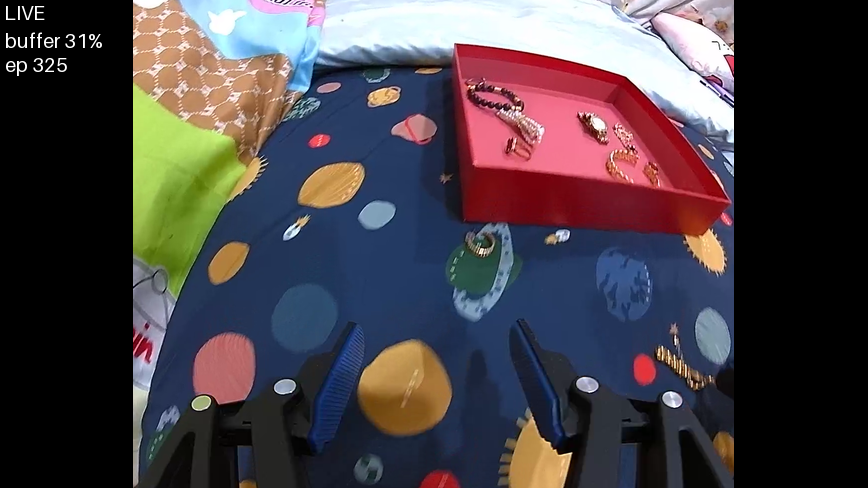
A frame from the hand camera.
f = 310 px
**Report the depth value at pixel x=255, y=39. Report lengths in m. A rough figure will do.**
0.26 metres

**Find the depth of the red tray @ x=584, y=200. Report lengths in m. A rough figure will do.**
0.18 metres

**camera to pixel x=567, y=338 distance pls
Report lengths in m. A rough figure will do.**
0.16 metres

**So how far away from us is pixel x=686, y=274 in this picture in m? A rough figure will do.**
0.19 metres

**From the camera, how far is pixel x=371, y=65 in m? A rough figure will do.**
0.37 metres

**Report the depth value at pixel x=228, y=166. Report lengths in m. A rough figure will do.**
0.22 metres

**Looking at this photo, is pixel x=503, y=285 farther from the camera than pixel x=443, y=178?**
no

